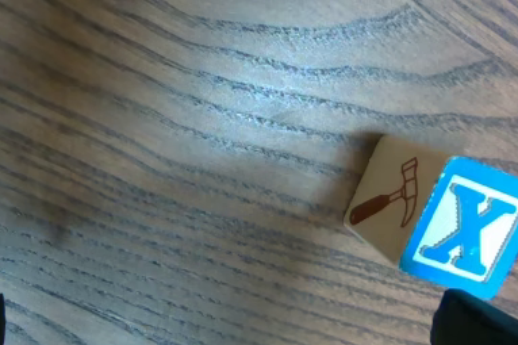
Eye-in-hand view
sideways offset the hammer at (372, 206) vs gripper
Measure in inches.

Right 1.9 inches.

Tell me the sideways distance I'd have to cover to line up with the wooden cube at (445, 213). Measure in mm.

Right 59 millimeters.

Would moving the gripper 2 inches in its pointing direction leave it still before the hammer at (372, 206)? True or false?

False.

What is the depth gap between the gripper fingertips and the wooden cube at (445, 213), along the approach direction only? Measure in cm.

1.8 centimeters.

